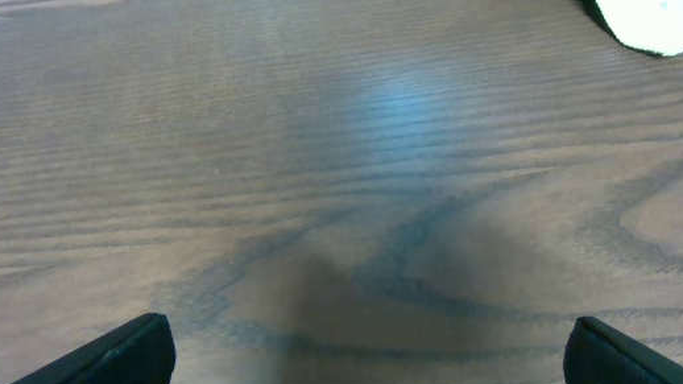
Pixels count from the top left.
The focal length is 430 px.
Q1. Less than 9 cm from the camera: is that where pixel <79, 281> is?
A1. nope

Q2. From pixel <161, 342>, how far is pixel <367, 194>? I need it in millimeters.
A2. 137

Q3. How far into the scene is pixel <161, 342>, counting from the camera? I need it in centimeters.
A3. 9.6

